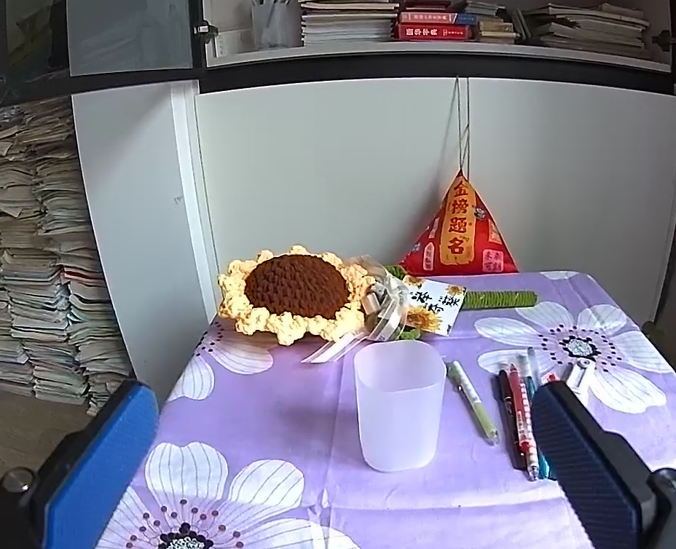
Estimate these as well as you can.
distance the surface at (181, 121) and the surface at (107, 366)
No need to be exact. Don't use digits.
Seventy-two centimetres.

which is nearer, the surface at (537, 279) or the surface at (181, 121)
The surface at (537, 279).

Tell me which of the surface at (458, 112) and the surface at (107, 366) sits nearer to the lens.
The surface at (458, 112).

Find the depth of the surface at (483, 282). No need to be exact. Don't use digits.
Sixty-seven centimetres.

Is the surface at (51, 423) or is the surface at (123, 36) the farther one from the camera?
The surface at (51, 423).

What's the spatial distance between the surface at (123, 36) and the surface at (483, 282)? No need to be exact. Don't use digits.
Sixty-seven centimetres.

